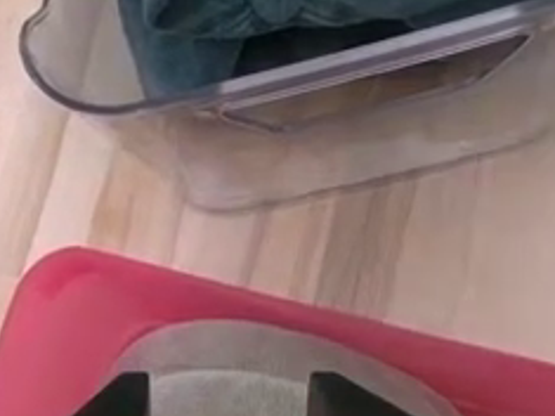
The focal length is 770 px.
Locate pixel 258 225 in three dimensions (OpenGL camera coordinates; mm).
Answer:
(-8, -7, -287)

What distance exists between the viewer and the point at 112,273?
0.912 ft

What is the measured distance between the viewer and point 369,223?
0.921 ft

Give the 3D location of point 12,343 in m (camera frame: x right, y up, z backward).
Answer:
(-0.100, -0.051, -0.276)

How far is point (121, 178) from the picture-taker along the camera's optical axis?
0.989ft

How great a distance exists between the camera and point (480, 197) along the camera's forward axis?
279 mm

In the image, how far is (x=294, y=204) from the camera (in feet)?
0.943

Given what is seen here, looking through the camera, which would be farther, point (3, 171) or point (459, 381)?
point (3, 171)

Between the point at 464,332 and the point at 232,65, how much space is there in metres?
0.117

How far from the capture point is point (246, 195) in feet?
0.955

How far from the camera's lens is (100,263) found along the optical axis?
281 millimetres

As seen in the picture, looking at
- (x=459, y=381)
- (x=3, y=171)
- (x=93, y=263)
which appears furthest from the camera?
(x=3, y=171)

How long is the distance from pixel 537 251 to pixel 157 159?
0.141m

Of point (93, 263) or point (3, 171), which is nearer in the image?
point (93, 263)

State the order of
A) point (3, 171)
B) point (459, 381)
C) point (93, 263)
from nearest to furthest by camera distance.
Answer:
point (459, 381) → point (93, 263) → point (3, 171)

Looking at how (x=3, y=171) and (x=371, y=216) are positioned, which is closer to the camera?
(x=371, y=216)

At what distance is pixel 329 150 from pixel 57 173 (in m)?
0.109

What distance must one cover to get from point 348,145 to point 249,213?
4.4 cm

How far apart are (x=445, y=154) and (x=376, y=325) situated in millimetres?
70

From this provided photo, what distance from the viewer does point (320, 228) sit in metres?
0.283

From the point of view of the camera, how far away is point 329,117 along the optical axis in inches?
11.70

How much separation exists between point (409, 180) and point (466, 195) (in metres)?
0.020

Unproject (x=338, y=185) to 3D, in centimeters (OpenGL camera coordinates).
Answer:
(2.1, 0.8, -28.7)
